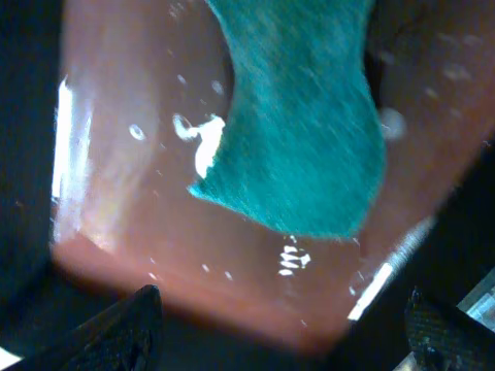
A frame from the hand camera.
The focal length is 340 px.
### Hey, is the green sponge at pixel (298, 124) within 0.91 inches of your fingertips right now?
A: No
B: Yes
A

